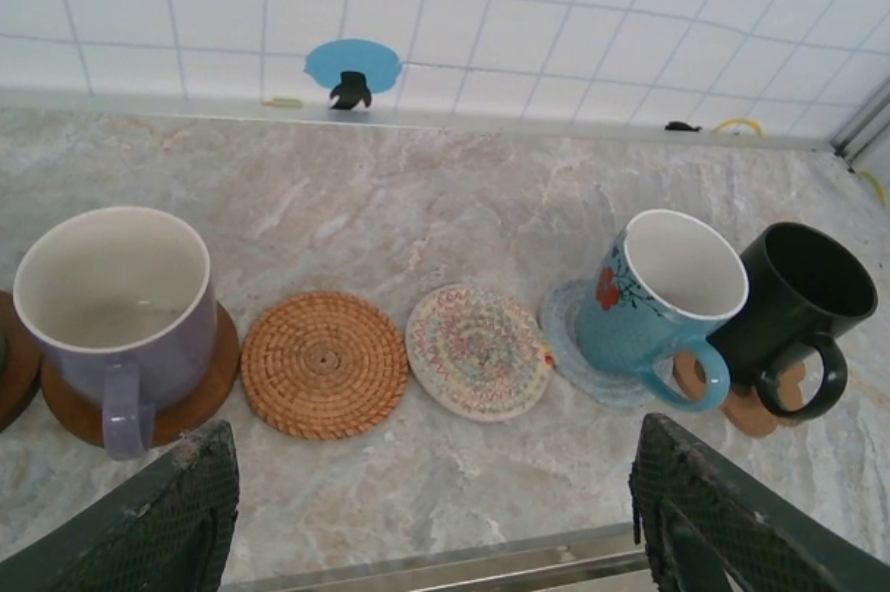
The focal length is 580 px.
**Question:** Judging by the camera image, is 'the gripper is not to the left of the black mug at (789, 312)' false or true?
**Answer:** false

**Question:** If the dark wood coaster at (79, 415) were slid straight up to the top edge of the photo, would it still be in the left half?
**Answer:** yes

**Question:** To move the dark wood coaster at (79, 415) toward the frame edge it is already nearest, should the wrist yaw right or left?
**Answer:** right

